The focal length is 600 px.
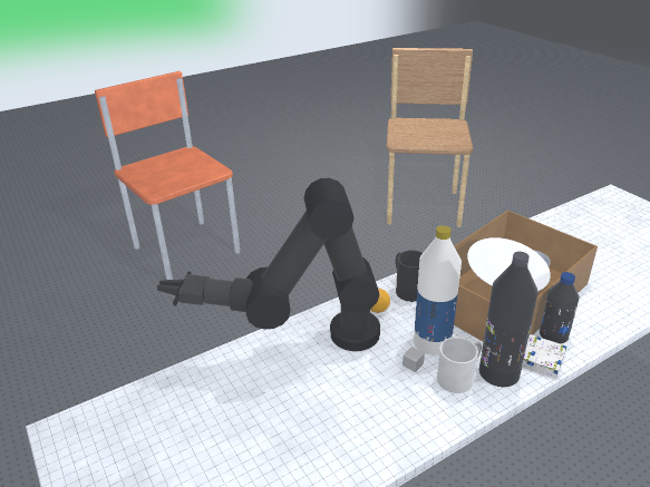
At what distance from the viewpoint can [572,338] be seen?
1.392m

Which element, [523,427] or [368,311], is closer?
[368,311]

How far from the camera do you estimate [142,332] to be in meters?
2.588

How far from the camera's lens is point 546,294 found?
4.470 feet

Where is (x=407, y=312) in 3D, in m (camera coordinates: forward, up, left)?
(1.484, -0.172, -0.206)

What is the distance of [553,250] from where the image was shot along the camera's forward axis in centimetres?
159.2

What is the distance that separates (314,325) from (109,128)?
178.7 centimetres

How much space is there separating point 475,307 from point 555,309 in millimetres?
176

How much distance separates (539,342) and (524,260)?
30.9 cm

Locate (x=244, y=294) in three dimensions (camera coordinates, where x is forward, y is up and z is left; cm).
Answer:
(121.8, -10.4, 16.3)

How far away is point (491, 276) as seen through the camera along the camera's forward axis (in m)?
1.445

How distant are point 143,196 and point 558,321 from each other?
6.263 feet

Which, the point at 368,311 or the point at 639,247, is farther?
the point at 639,247

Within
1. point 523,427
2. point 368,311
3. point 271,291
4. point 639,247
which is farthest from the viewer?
point 523,427

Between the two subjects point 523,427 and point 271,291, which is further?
point 523,427

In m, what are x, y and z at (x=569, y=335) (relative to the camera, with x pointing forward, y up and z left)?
(1.381, -0.216, -0.569)

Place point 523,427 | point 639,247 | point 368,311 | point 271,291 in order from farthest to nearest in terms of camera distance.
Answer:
point 523,427
point 639,247
point 368,311
point 271,291

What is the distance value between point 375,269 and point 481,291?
140.0 centimetres

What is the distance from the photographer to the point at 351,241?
1241 mm

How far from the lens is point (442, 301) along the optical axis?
127.1cm

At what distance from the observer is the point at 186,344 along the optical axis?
251.6 centimetres

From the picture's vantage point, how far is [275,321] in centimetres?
122.4

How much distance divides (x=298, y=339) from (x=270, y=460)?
0.336 meters
